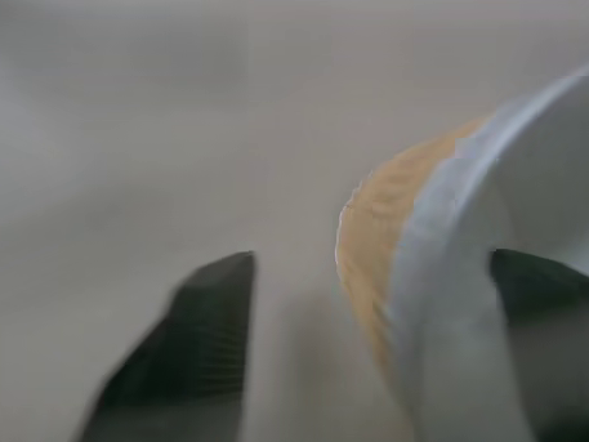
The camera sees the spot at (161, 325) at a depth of 74 millimeters.
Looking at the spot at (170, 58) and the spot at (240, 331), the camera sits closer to the spot at (240, 331).
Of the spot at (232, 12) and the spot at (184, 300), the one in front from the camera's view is the spot at (184, 300).
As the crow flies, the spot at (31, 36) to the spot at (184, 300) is 95 millimeters.
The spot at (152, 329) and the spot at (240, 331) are 16 millimeters apart.
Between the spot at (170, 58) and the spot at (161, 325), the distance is 90 millimeters.
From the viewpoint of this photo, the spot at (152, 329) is 73 millimeters away.
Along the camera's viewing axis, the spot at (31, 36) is 133 millimeters out.
